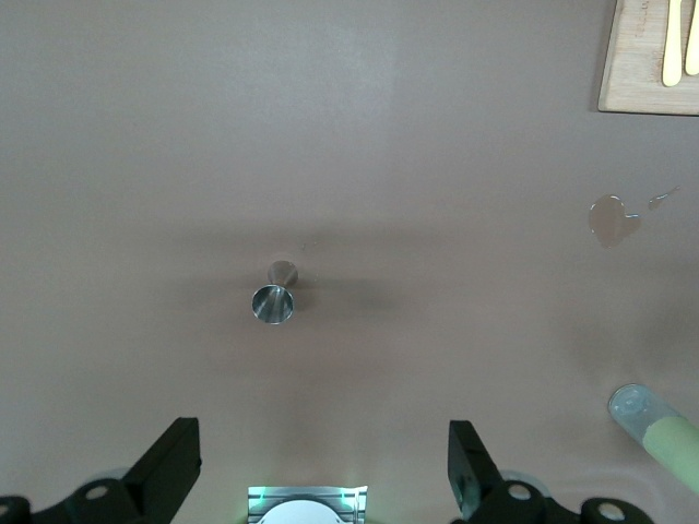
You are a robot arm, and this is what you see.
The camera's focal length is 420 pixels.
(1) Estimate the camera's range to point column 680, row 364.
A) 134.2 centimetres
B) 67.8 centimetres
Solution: B
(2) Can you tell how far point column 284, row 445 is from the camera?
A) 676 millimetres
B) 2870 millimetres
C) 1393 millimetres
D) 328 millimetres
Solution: A
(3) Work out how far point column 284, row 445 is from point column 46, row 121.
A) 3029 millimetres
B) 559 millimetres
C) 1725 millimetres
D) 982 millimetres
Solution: B
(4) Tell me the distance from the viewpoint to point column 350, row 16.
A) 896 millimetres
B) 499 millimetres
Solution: B
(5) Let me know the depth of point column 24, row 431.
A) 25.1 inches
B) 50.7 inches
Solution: A
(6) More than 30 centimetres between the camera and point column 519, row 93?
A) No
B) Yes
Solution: B
